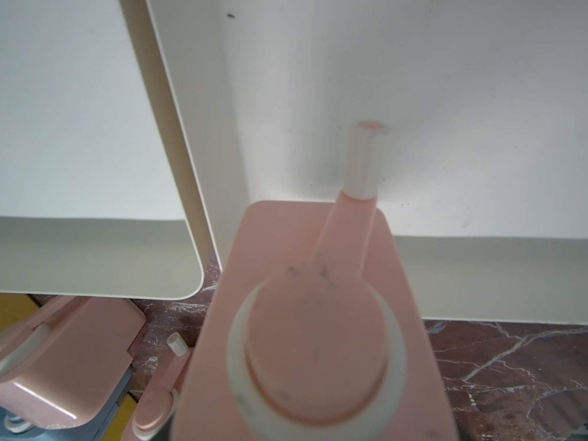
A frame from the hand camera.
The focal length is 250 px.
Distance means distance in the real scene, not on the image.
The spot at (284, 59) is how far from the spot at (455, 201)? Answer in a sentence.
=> The spot at (455, 201) and the spot at (284, 59) sit about 12.2 centimeters from each other.
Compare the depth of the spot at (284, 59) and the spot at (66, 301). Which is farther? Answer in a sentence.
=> Depth comparison of the spot at (284, 59) and the spot at (66, 301): the farther is the spot at (66, 301).
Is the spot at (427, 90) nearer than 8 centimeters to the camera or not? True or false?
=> false
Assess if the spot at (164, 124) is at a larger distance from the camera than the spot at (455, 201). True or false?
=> false
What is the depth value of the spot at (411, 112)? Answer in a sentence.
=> From the lens, the spot at (411, 112) is about 12.2 centimeters away.
